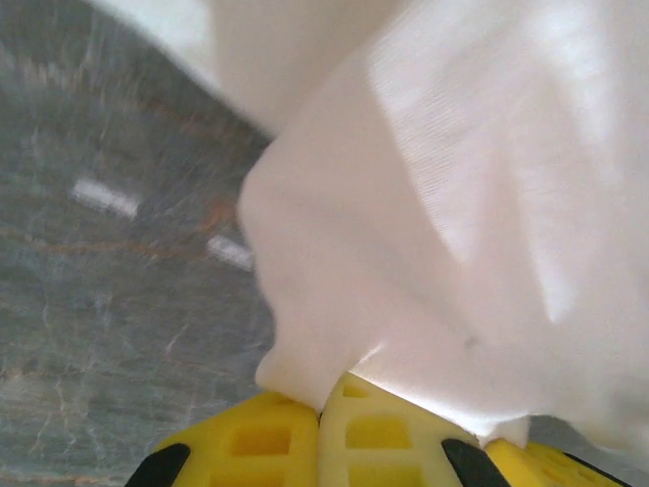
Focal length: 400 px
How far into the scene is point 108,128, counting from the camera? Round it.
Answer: 10 cm
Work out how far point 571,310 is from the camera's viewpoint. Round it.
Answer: 16 cm
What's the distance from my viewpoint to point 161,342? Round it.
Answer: 14 cm
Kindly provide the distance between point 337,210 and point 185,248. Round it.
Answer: 5 cm
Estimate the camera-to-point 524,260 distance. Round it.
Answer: 14 cm
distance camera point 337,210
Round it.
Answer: 12 cm
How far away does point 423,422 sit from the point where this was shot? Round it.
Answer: 7 cm
